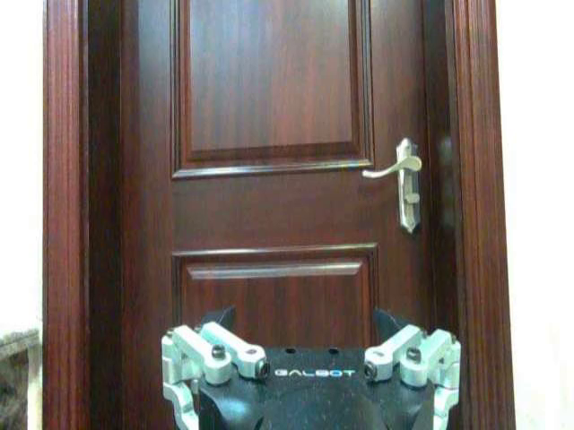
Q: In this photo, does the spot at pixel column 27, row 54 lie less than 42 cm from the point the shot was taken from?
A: no
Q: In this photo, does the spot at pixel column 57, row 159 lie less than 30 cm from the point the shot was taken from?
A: no
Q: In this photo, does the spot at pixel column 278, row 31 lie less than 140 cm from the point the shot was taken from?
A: yes
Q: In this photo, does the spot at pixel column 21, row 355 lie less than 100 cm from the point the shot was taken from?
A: yes
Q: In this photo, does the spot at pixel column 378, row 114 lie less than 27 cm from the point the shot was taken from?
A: no
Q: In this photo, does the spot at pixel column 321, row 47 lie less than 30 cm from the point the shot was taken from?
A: no
